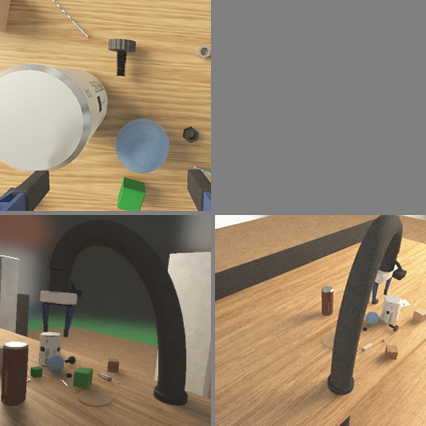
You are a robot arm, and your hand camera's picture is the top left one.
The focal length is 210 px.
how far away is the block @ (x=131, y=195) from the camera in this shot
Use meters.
about 0.233 m
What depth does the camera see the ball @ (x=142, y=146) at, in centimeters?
about 19.4 cm
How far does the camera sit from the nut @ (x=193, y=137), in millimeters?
about 237 mm
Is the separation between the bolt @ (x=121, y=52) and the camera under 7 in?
no
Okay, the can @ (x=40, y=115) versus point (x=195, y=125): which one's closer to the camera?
the can @ (x=40, y=115)
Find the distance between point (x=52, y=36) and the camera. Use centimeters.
about 24.7 cm
